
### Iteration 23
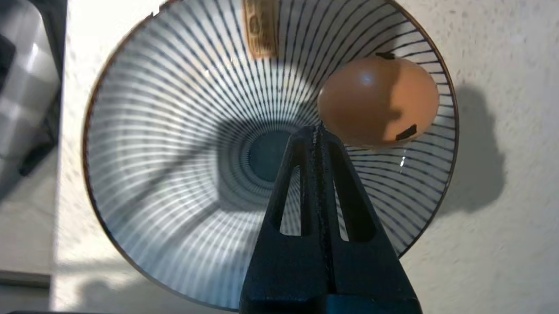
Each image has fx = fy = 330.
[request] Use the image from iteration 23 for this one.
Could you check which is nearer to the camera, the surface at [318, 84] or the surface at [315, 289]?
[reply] The surface at [315, 289].
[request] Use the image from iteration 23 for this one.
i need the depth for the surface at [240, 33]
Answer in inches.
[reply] 6.5 in.

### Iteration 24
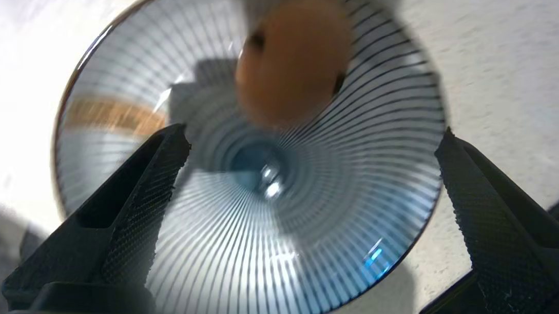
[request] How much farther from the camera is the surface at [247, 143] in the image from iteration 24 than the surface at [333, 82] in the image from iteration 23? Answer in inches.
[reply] 1.0 in.
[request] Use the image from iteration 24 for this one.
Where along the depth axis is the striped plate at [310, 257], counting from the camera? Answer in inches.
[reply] 7.9 in.
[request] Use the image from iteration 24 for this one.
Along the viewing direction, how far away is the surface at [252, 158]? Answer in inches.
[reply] 7.1 in.
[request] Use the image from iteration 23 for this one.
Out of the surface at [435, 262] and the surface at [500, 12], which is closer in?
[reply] The surface at [500, 12].
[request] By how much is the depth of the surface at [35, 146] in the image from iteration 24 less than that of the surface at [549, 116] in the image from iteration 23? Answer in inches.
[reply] 1.8 in.
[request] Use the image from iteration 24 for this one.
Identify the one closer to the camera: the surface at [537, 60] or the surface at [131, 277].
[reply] The surface at [131, 277].
